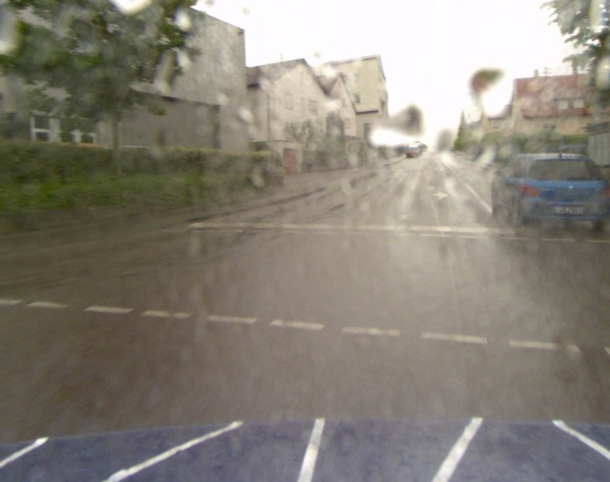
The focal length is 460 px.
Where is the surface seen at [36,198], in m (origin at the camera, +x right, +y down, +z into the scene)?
(-6.24, -1.03, 11.04)

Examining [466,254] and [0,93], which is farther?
[0,93]

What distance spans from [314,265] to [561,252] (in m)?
4.02

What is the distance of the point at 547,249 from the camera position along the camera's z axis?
25.1 feet

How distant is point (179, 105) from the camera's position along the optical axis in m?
28.9

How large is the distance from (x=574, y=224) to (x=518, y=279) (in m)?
2.17

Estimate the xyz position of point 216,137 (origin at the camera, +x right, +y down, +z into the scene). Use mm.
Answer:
(-6108, -7216, 31937)

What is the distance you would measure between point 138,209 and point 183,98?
18.0 metres

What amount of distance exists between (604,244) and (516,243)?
4.47ft

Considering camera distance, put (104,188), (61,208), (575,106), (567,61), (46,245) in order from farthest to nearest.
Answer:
1. (575,106)
2. (567,61)
3. (104,188)
4. (61,208)
5. (46,245)

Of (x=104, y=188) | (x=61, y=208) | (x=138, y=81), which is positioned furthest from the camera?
(x=138, y=81)

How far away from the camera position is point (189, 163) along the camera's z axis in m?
16.7

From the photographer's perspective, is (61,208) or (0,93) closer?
(61,208)

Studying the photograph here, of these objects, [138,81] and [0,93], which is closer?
[138,81]

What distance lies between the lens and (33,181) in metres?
12.4

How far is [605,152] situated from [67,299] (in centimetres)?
2522

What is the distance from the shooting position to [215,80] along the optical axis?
30.9m

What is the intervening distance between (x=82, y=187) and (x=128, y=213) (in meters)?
1.43

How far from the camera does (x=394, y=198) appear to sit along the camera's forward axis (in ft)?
52.3

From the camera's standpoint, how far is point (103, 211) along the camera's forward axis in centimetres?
1200

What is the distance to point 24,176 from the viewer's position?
12.2 m

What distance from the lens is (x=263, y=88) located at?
1594 inches

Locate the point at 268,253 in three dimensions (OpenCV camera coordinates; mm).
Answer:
(-635, 182, 8262)
